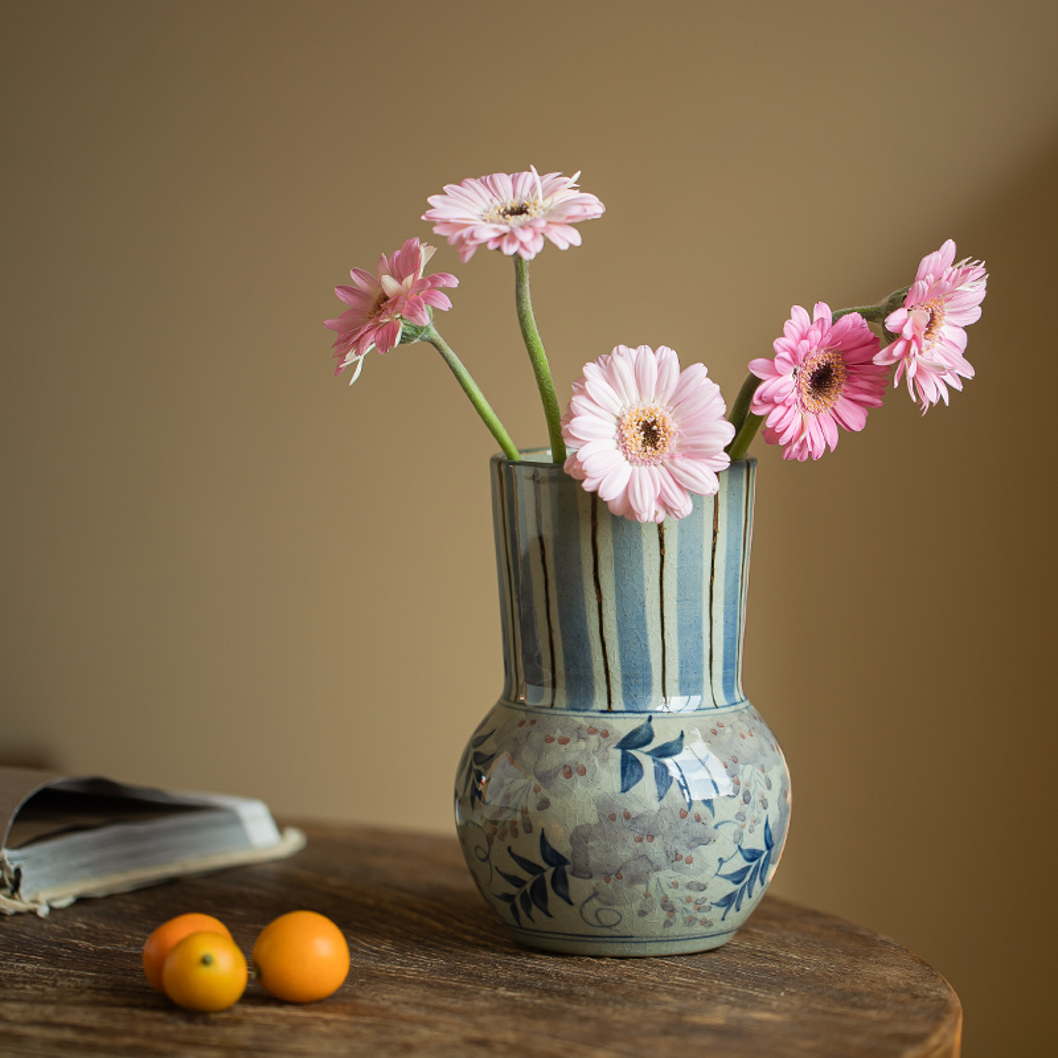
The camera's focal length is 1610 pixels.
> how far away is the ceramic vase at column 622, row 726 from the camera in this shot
About 741 mm
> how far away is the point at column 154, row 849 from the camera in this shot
About 910 mm
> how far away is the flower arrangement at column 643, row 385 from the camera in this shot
About 718 mm
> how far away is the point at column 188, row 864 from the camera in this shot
About 917 mm
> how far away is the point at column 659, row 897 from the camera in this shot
About 726 mm
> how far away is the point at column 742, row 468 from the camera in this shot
About 756 mm
